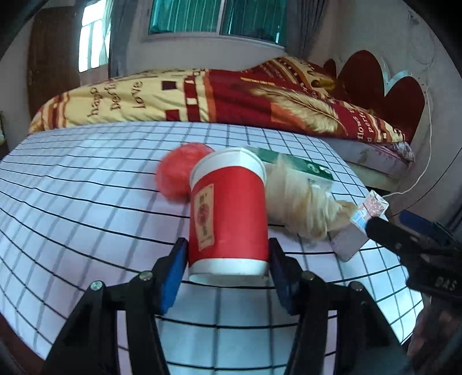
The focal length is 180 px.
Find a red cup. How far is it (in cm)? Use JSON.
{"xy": [228, 219], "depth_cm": 10.0}
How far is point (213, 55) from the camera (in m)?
1.40
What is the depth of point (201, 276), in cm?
9.7
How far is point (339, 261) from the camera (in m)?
0.17
